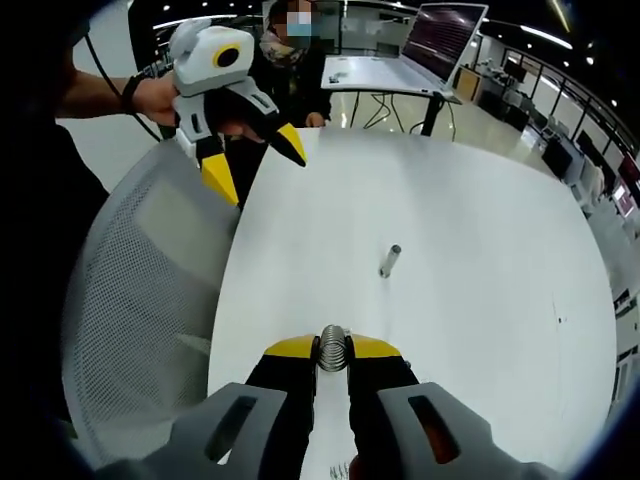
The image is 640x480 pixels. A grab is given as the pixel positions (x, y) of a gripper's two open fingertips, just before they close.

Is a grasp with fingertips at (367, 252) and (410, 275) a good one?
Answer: Yes

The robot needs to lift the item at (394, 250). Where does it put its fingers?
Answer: [[386, 246], [393, 281]]

